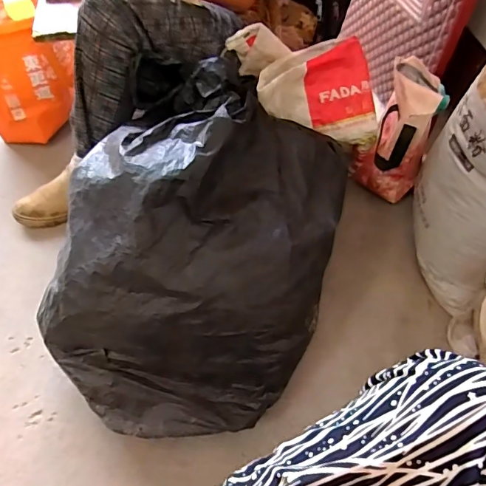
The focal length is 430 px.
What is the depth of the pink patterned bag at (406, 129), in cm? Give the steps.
Edges: (427, 68), (374, 193)
Physical size ≈ 29.8 cm
Size in pixels = sqrt((427 - 374)^2 + (193 - 68)^2) = 136 px
Depth = focal length * physical size / size in pixels = 430 * 29.8 / 136 = 94.2 cm
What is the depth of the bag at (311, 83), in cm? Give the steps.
Edges: (228, 38), (374, 139)
Physical size ≈ 36.0 cm
Size in pixels = sqrt((374 - 228)^2 + (139 - 38)^2) = 178 px
Depth = focal length * physical size / size in pixels = 430 * 36.0 / 178 = 87.0 cm
